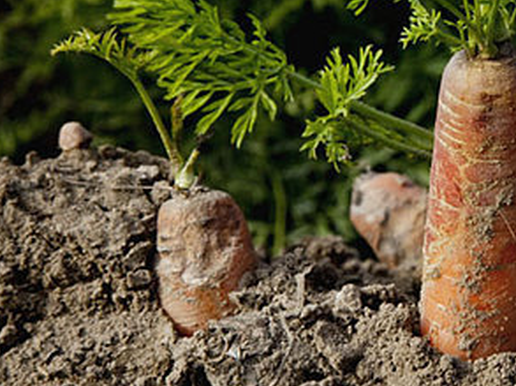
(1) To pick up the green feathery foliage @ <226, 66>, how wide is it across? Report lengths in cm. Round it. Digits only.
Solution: 6
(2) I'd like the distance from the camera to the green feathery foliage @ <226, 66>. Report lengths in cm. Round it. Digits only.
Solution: 59
